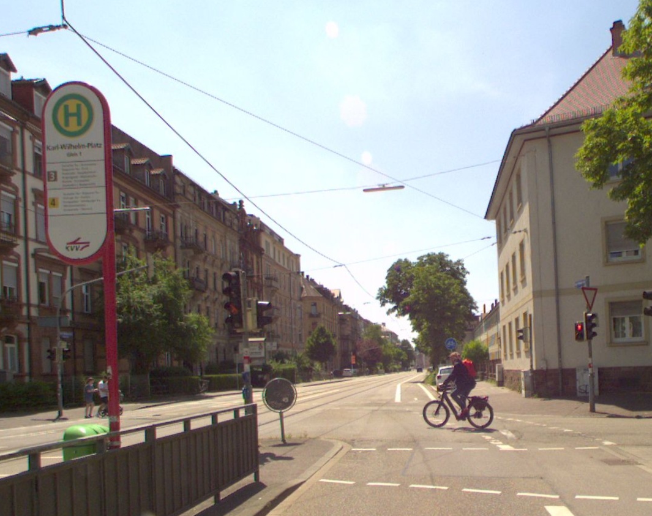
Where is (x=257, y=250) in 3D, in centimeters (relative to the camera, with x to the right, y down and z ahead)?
(-794, -63, 7823)

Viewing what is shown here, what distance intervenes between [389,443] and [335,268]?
1413 cm

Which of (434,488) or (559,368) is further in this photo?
(559,368)

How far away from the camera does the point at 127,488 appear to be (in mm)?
4618

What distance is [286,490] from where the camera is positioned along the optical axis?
699 cm

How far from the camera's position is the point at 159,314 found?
37817mm

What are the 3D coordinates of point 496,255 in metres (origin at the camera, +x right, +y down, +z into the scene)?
(10.20, -0.16, 34.41)

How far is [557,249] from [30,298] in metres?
28.3

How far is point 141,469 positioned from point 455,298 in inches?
1920

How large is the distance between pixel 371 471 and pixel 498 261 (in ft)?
91.0

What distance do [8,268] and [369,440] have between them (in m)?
28.8

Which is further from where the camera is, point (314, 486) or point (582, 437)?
point (582, 437)

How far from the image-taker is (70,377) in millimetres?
31767

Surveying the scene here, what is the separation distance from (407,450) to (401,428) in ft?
12.3

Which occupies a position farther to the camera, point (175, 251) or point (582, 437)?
point (175, 251)

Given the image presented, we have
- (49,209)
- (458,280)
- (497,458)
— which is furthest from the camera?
(458,280)

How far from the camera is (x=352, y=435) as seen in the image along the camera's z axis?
12831mm

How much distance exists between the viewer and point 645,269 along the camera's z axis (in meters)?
20.3

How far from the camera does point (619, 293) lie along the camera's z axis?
20.7m

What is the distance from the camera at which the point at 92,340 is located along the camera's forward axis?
4097cm

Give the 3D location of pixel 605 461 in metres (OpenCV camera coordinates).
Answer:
(4.46, 3.13, 8.53)

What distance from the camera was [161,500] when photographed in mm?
5148

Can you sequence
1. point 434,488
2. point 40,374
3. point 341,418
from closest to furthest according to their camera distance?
point 434,488
point 341,418
point 40,374
